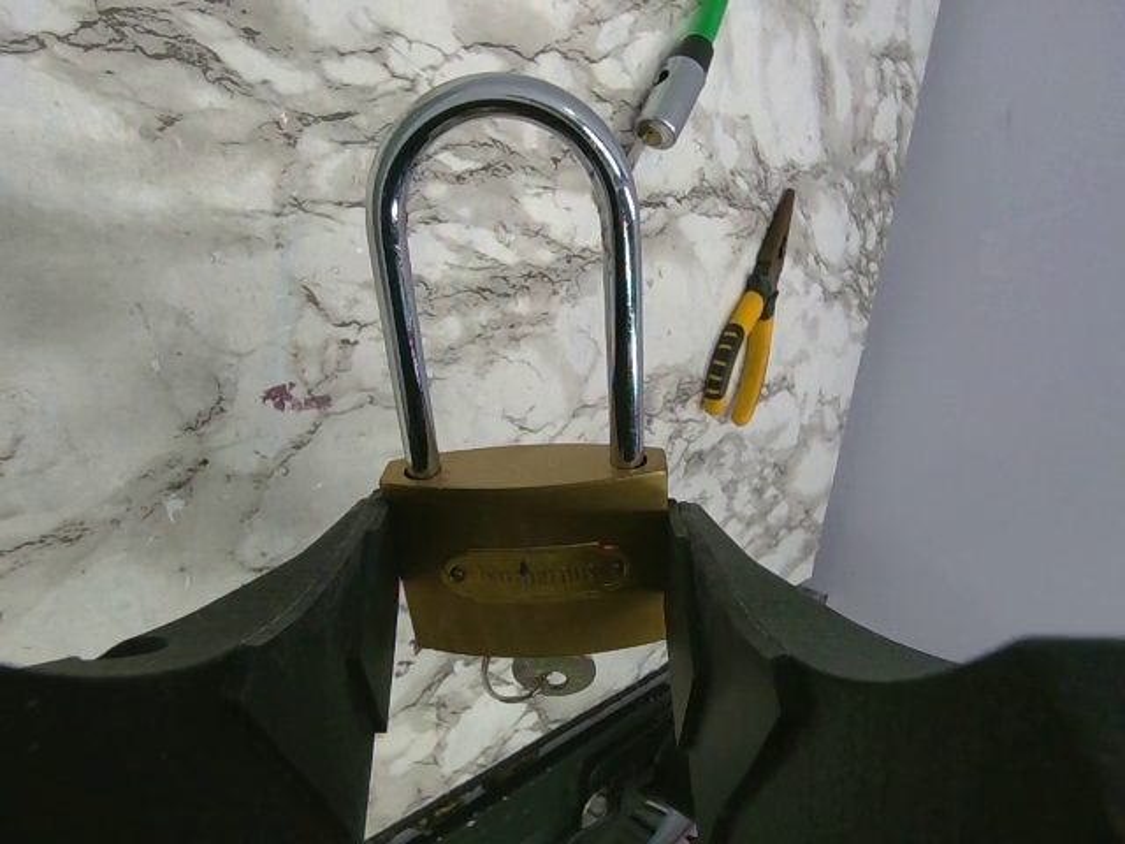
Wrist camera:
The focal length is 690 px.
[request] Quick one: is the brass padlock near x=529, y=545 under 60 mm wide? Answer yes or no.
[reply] Yes
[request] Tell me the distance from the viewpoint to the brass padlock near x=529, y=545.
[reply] Somewhere near 13.6 cm.
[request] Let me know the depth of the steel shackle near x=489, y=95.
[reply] It's 10.4 cm away.
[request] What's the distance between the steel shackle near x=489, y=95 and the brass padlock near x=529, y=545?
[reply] Best guess: 8.0 cm.
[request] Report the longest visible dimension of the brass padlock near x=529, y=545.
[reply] My estimate is 11.2 cm.
